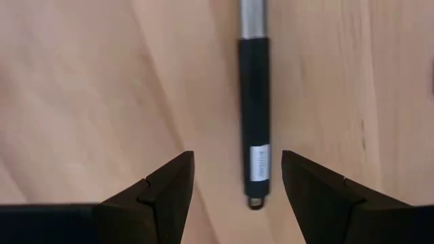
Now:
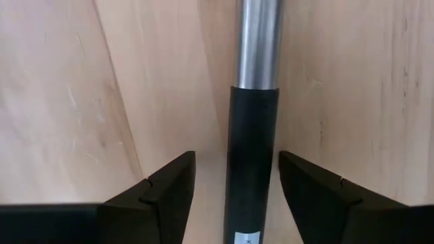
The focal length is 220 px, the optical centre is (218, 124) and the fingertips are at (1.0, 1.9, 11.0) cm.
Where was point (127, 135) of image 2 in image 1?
[161, 96]
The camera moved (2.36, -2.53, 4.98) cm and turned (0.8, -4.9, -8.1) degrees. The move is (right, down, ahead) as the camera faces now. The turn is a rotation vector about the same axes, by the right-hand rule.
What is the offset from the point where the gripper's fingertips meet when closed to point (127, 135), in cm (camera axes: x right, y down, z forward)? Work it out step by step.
In image 1: (161, 96)
Lens distortion: small
Without the rotation = (161, 96) rotated by (-0.8, 4.9, 8.1) degrees = (185, 93)
Shift in x = 185 - 127 = 58 px
Pixels from centre = 185 - 218 = -33 px
Depth = (focal length × move right - pixels from centre × move ahead) / shift = (220 × 2.36 - (-33) × 4.98) / 58 = (519.2 - (-164.34)) / 58 = 683.54 / 58 = 11.8 cm
Right of the camera = (x - centre x) × depth / focal length = (127 - 218) × 11.8 / 220 = -4.9 cm
Down from the camera = (y - centre y) × depth / focal length = (135 - 124) × 11.8 / 220 = 0.6 cm
From the fingertips = (right, down, depth) - fingertips = (-4.9, 0.6, 11.8) - (1.0, 1.9, 11.0) = (-5.9, -1.3, 0.8) cm
Between the fingers? no
